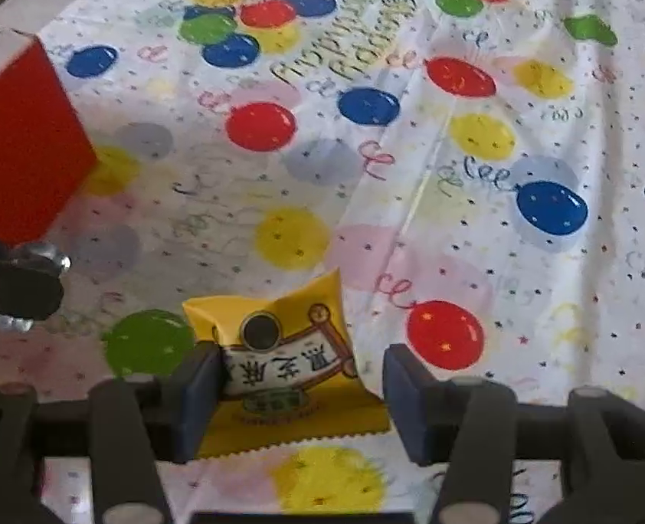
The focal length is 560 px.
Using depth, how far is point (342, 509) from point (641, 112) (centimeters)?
My estimate is 33.2 cm.
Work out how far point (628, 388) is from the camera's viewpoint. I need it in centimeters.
It's about 25.7 cm away.
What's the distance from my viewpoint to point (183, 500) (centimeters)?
Estimated at 24.3 cm.
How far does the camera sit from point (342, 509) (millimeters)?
Roughly 239 mm from the viewpoint.
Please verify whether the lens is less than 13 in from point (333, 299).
yes
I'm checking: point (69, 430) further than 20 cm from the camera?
no
